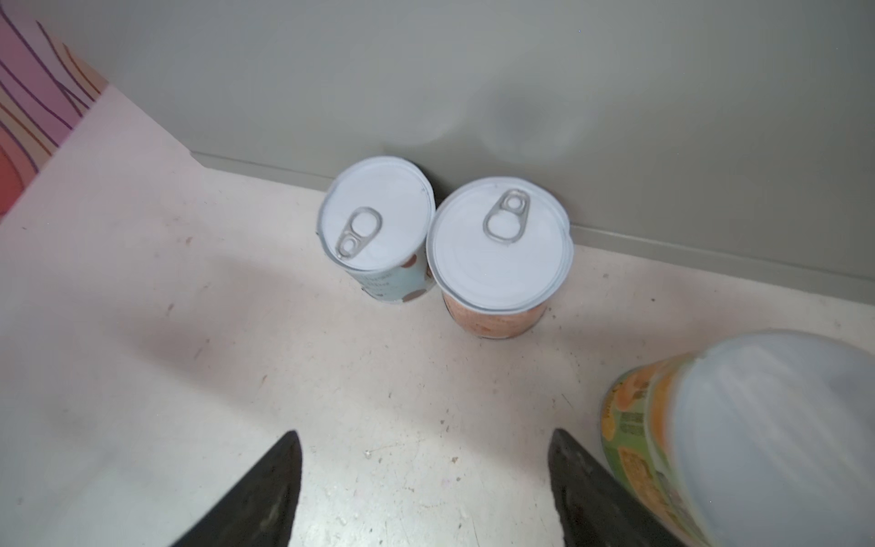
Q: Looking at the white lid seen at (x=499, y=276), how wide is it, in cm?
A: Around 7.3 cm, I'd say.
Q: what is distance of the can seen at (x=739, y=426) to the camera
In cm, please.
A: Its depth is about 9.7 cm.
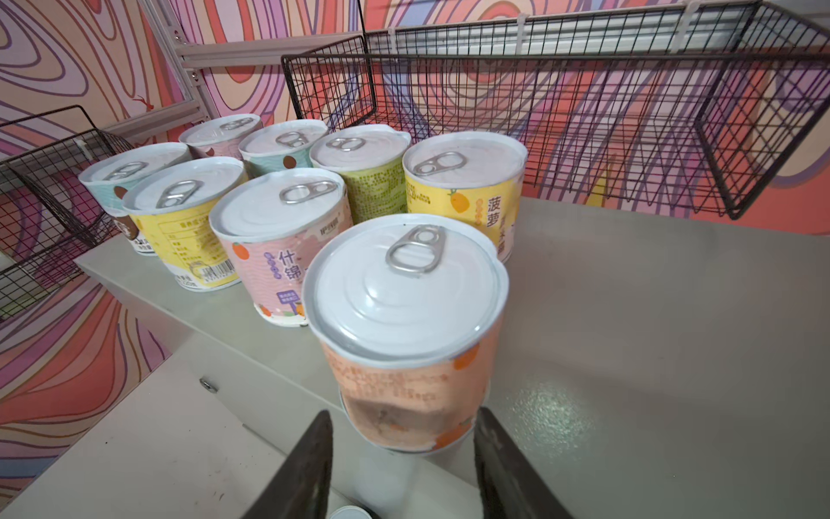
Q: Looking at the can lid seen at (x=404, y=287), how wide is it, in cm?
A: Around 6.9 cm, I'd say.
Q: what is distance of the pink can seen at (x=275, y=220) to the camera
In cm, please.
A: Its depth is about 15.2 cm.
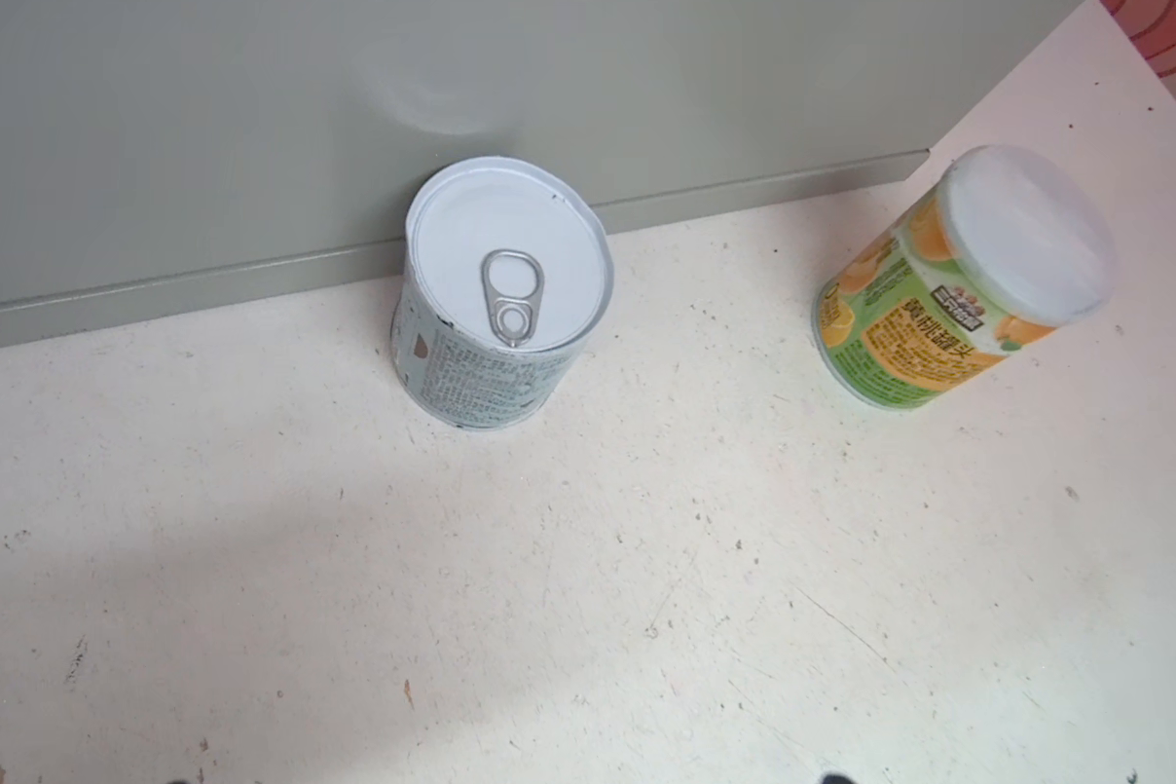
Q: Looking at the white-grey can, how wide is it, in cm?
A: Around 7.0 cm, I'd say.
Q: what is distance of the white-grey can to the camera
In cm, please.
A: Its depth is about 22.2 cm.
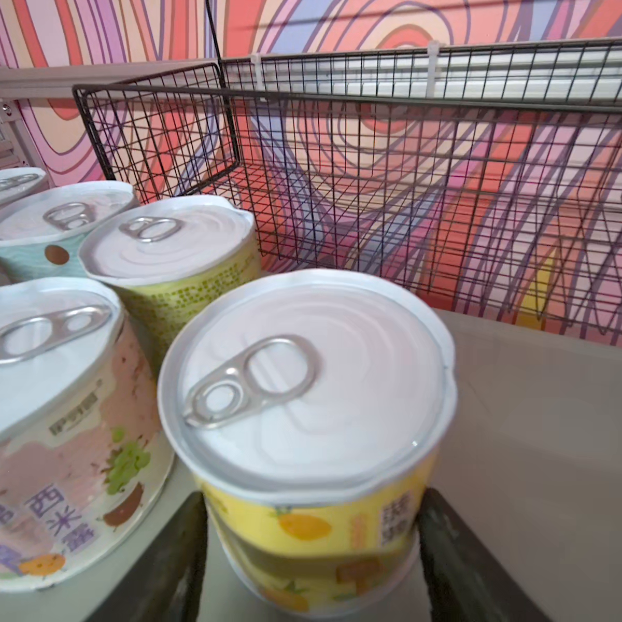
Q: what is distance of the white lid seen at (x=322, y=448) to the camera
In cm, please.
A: Its depth is about 7.3 cm.
